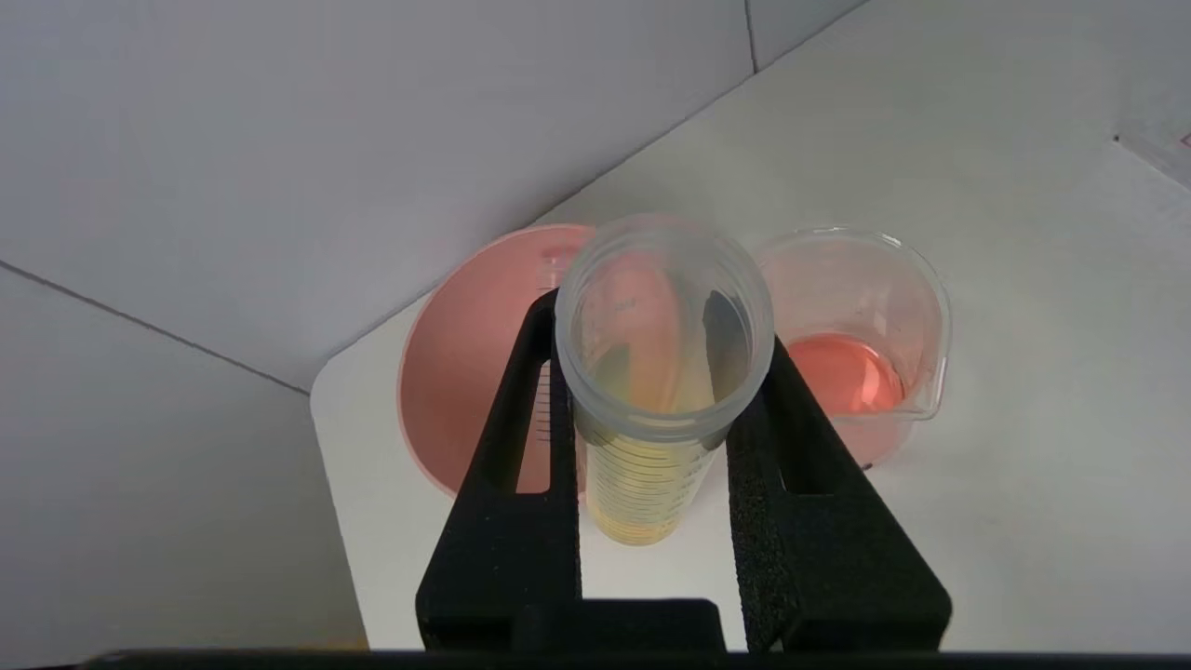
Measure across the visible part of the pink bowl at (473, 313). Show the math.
Physical size: about 13.2 cm
Edges: (411, 454), (529, 228)
Size in pixels = sqrt((529 - 411)^2 + (454 - 228)^2) = 255 px
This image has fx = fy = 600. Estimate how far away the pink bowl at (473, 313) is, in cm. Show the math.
Distance = focal length * physical size / size in pixels = 600 * 13.2 / 255 = 31.1 cm
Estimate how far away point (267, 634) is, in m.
0.786
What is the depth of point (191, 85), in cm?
26.3
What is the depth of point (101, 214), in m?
0.286
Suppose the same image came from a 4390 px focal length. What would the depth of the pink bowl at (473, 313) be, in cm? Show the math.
Distance = focal length * physical size / size in pixels = 4390 * 13.2 / 255 = 227.2 cm
